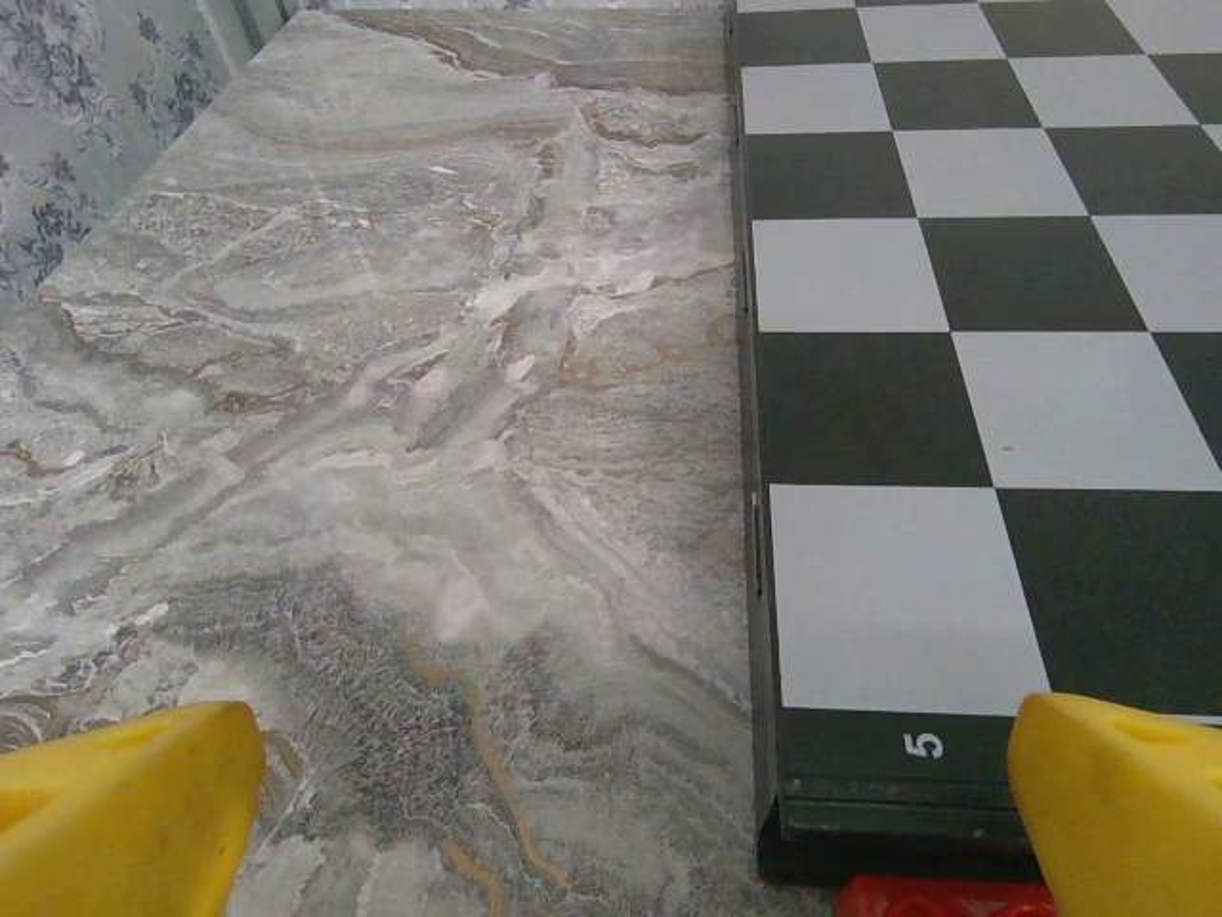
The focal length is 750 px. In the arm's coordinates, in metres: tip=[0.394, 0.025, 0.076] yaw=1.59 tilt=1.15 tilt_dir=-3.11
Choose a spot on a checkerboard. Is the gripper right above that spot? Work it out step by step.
Checkerboard: pixel (982, 182)
Where the gripper would land: (643, 851)
Gap right in the image ≈ 0.089 m
Gap up in the image ≈ 0.140 m
Image right, in the arm's axes = (cos(yaw), sin(yaw)) = (cos(1.59), sin(1.59)) = (-0.019, 1.000)
Image up, in the arm's axes = (-sin(yaw), cos(yaw)) = (-1.000, -0.019)
Move = gap right * image right + gap up * image up = 0.089 * (-0.019, 1.000) + 0.140 * (-1.000, -0.019) = (-0.142, 0.086) m
Target = tip + move = (0.394, 0.025) + (-0.142, 0.086) = (0.252, 0.111) m
Distance to move = sqrt((-0.142)^2 + 0.086^2) = 0.166 m
Lined up (within 0.02 m)? 0.166 >= 0.02, so no
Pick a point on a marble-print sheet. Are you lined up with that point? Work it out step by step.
Marble-print sheet: pixel (371, 409)
Where the gripper would land: (643, 851)
Gap right in the image ≈ -0.074 m
Gap up in the image ≈ 0.111 m
Image right, in the arm's axes = (cos(yaw), sin(yaw)) = (cos(1.59), sin(1.59)) = (-0.019, 1.000)
Image up, in the arm's axes = (-sin(yaw), cos(yaw)) = (-1.000, -0.019)
Move = gap right * image right + gap up * image up = -0.074 * (-0.019, 1.000) + 0.111 * (-1.000, -0.019) = (-0.110, -0.076) m
Target = tip + move = (0.394, 0.025) + (-0.110, -0.076) = (0.284, -0.051) m
Distance to move = sqrt((-0.110)^2 + (-0.076)^2) = 0.134 m
Lined up (within 0.02 m)? 0.134 >= 0.02, so no
